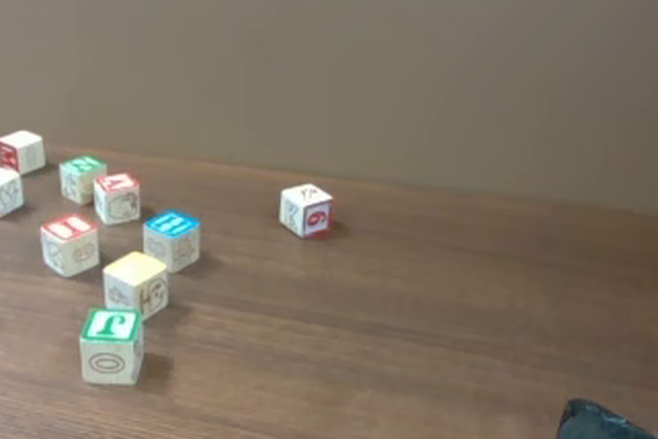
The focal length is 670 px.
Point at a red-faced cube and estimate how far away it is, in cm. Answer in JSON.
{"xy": [306, 202], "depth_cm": 51.7}
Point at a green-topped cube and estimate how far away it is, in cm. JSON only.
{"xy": [113, 325], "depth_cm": 36.5}
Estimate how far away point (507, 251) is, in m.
0.512
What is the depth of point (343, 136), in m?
0.616
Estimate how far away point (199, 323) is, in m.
0.419
